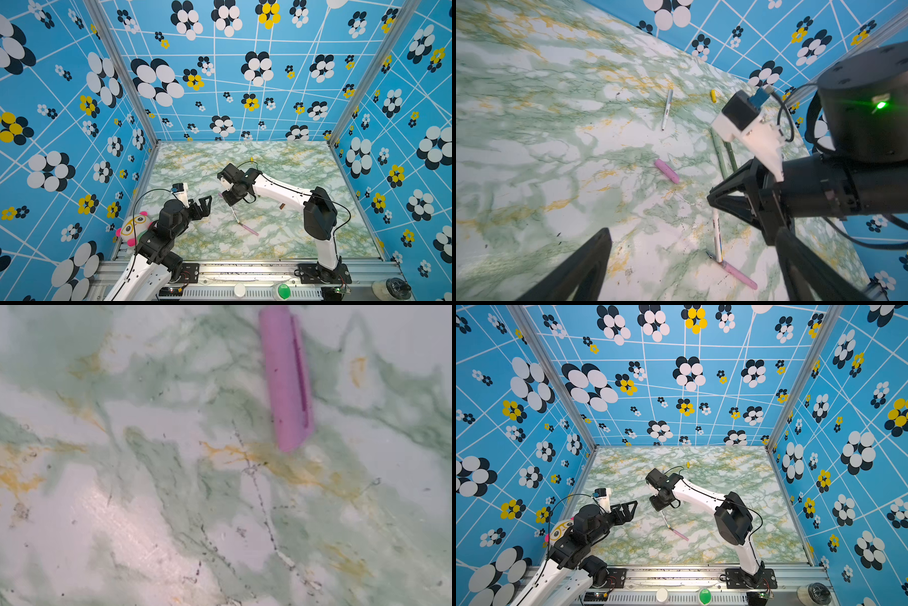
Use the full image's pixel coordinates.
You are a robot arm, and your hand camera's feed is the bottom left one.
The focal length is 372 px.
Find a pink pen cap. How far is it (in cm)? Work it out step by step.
Position in the image: (285, 377)
Edges: (266, 380), (308, 373)
Size in the image = sqrt((308 - 266)**2 + (380 - 373)**2) = 43 px
Actual size ~ 1.8 cm
Distance = focal length * actual size / size in the image = 372 * 1.8 / 43 = 15.6 cm
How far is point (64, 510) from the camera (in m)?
0.197
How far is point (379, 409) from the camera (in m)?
0.162
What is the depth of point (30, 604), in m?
0.207
